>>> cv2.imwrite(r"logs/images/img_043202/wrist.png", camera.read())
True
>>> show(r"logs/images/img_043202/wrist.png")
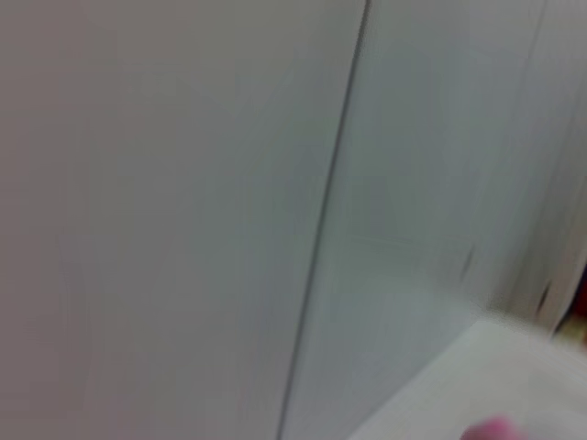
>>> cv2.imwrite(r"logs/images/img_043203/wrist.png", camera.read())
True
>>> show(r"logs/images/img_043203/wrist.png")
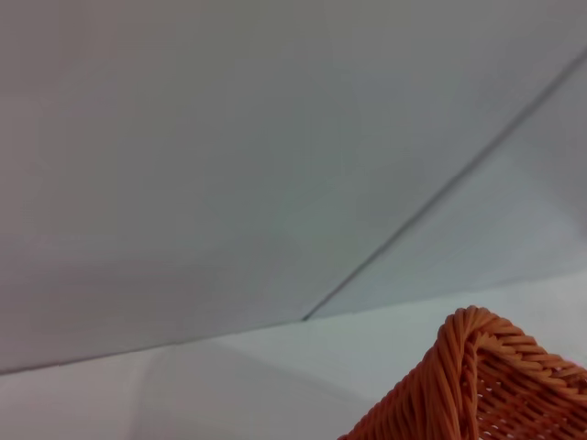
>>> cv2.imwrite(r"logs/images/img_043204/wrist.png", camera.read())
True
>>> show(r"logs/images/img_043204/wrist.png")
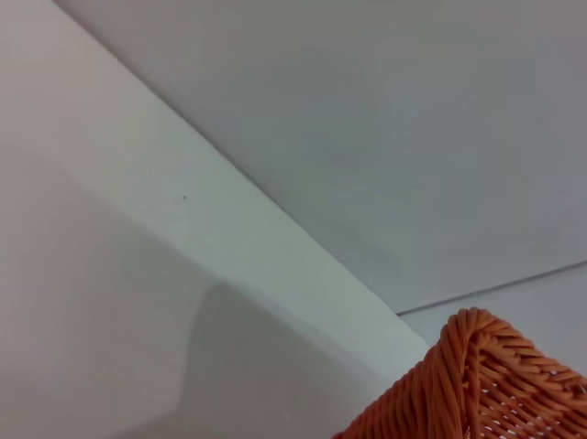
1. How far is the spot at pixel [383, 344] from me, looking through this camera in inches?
Around 16.8 inches.
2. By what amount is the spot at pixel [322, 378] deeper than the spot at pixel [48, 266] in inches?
Around 5.1 inches.
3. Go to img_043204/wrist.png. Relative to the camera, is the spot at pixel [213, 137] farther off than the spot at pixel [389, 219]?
No.
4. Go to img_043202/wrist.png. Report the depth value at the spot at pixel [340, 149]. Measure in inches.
Around 13.7 inches.
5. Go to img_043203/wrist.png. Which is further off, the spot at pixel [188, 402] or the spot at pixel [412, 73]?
The spot at pixel [188, 402].
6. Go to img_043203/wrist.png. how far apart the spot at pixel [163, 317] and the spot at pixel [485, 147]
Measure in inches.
Around 7.4 inches.
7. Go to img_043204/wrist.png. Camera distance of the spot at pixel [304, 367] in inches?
Around 12.7 inches.
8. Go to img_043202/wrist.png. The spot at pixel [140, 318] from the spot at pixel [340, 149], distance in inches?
Around 6.5 inches.
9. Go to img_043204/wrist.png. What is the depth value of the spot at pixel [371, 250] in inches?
Around 15.5 inches.
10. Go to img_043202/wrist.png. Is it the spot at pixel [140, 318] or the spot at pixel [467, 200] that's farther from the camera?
The spot at pixel [467, 200].
